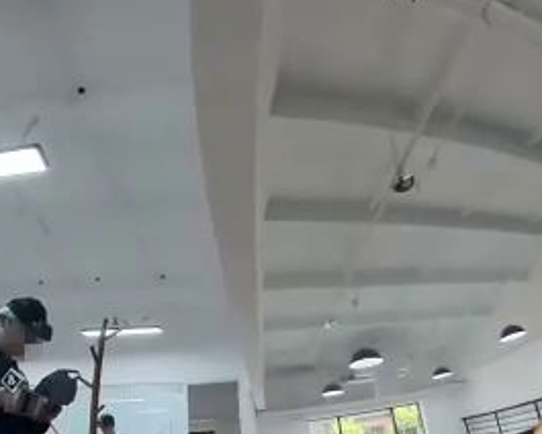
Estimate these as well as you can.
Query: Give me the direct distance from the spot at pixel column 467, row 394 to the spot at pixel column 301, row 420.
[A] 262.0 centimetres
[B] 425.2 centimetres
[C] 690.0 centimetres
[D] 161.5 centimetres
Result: [B] 425.2 centimetres
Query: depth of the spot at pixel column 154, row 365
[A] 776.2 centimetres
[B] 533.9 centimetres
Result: [B] 533.9 centimetres
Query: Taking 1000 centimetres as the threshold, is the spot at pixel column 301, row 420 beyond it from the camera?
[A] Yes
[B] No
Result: [B] No
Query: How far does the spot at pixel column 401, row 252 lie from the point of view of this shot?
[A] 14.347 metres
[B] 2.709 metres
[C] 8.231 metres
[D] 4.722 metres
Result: [D] 4.722 metres
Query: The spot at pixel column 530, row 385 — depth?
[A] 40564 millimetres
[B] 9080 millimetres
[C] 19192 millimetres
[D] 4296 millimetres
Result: [D] 4296 millimetres
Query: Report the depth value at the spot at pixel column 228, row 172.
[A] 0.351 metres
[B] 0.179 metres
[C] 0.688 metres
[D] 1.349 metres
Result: [D] 1.349 metres
